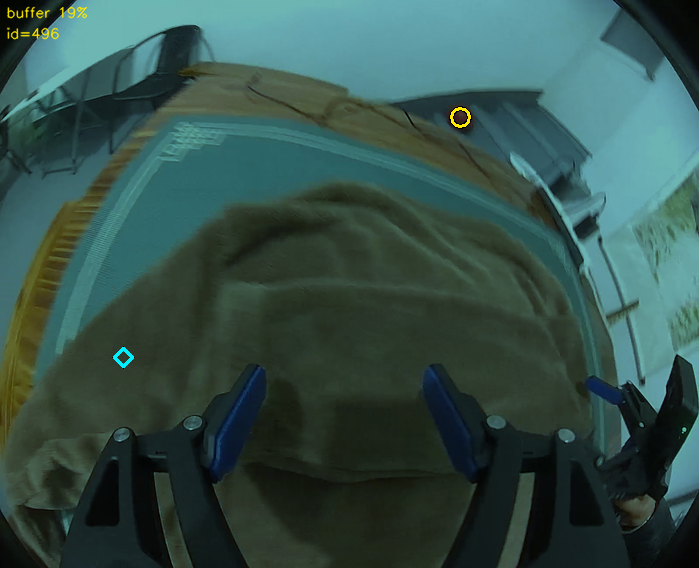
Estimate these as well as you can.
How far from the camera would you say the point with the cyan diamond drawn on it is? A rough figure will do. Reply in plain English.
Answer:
The depth is 13 centimeters.
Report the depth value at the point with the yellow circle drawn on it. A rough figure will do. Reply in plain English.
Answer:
136 centimeters, roughly.
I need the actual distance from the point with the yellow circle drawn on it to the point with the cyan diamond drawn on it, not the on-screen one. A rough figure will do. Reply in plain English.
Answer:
Roughly 197 centimeters.
